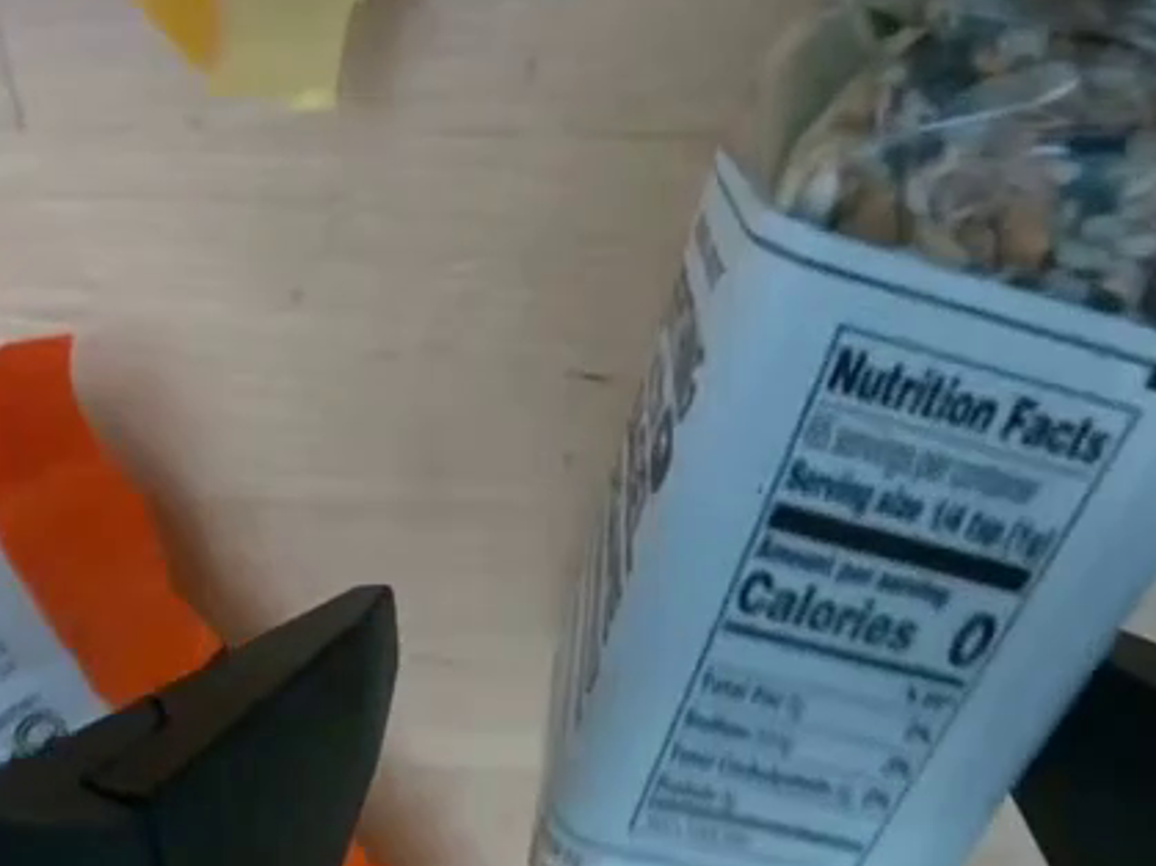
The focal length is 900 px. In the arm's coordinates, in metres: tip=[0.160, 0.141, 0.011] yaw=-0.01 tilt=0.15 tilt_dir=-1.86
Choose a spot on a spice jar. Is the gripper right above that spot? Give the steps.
Spice jar: at (947, 489)
Going straight down, the gripper lands at: (675, 618)
Offset right in the picture ≈ 0.018 m
Offset up in the picture ≈ 0.034 m
Picture right, in the arm's axes = (cos(yaw), sin(yaw)) = (cos(-0.01), sin(-0.01)) = (1.000, -0.010)
Picture up, in the arm's axes = (-sin(yaw), cos(yaw)) = (0.010, 1.000)
Move = offset right × picture right + offset up × picture up = 0.018 × (1.000, -0.010) + 0.034 × (0.010, 1.000) = (0.018, 0.034) m
Goal = tip + move = (0.160, 0.141) + (0.018, 0.034) = (0.178, 0.175) m
Distance to move = √(0.018² + 0.034²) = 0.038 m
Lined up (within 0.02 m)? 0.038 ≥ 0.02, so no
